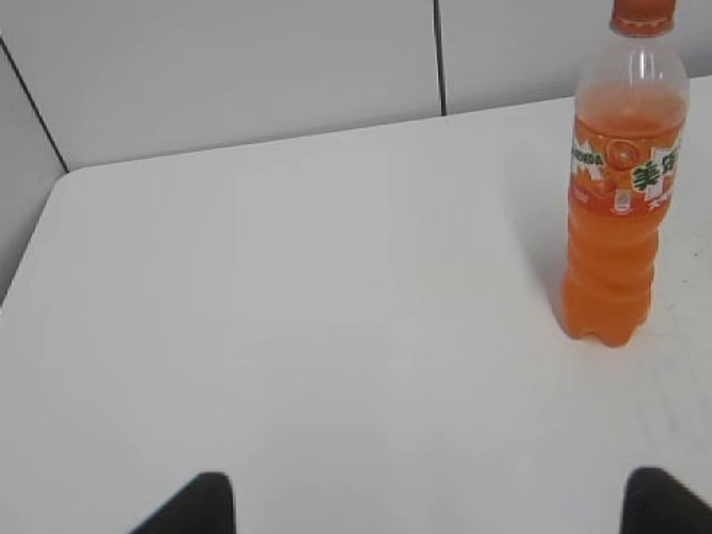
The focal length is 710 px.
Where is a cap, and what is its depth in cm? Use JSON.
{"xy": [644, 9], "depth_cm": 35.3}
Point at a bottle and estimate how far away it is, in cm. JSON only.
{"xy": [622, 189], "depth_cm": 41.9}
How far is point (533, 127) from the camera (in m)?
0.719
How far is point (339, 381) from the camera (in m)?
0.509
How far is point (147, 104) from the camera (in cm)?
71.9
